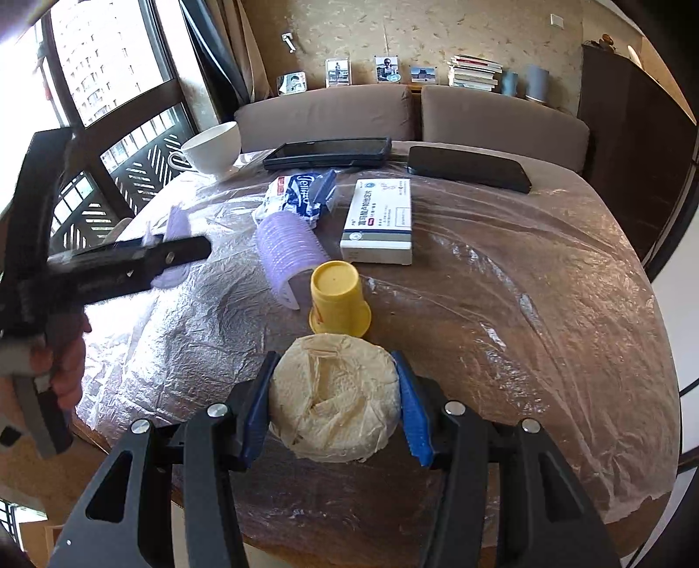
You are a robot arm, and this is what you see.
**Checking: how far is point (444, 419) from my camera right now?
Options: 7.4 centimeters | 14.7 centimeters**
7.4 centimeters

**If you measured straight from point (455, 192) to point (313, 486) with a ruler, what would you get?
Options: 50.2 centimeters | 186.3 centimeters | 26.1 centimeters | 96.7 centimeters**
26.1 centimeters

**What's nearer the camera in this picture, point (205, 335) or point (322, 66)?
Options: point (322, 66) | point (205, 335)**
point (205, 335)

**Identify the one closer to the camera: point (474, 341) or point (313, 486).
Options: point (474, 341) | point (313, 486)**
point (313, 486)

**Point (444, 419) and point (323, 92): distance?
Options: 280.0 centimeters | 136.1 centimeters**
136.1 centimeters

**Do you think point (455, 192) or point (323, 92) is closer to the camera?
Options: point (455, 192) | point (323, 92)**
point (455, 192)

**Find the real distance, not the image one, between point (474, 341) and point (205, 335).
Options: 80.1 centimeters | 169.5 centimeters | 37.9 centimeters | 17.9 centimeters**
17.9 centimeters

